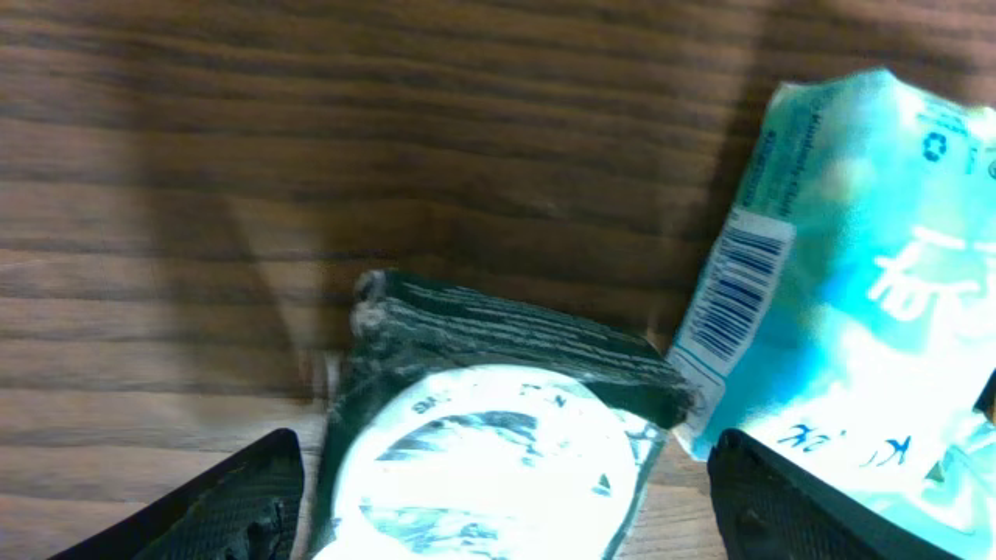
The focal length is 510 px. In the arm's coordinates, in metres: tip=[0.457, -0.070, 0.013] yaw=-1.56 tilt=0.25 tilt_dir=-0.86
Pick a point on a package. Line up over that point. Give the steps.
Package: at (509, 403)
Going straight down, the gripper lands at: (496, 459)
Offset right in the image ~ 0.001 m
Offset up in the image ~ 0.015 m
Image right, in the arm's axes = (cos(yaw), sin(yaw)) = (cos(-1.56), sin(-1.56)) = (0.011, -1.000)
Image up, in the arm's axes = (-sin(yaw), cos(yaw)) = (1.000, 0.011)
Move = offset right * image right + offset up * image up = 0.001 * (0.011, -1.000) + 0.015 * (1.000, 0.011) = (0.015, -0.001) m
Goal = tip + move = (0.457, -0.070) + (0.015, -0.001) = (0.472, -0.071) m
Distance to move = sqrt(0.015**2 + (-0.001)**2) = 0.015 m
Lined up before moving (within 0.02 m)? 0.015 < 0.02, so yes
